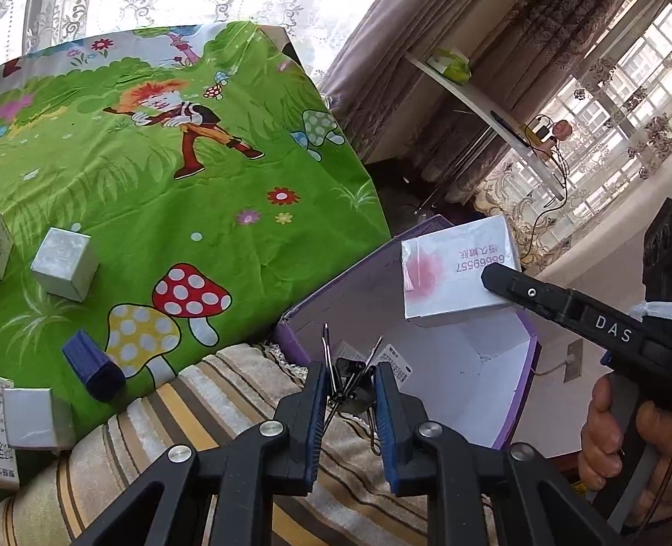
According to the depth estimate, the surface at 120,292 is eight inches from the camera.
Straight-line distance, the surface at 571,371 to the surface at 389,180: fifty-two inches.
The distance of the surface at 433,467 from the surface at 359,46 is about forty inches.
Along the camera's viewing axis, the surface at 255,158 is thirteen inches out.
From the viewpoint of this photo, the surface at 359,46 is twenty-nine inches away.
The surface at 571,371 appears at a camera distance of thirty-seven inches.
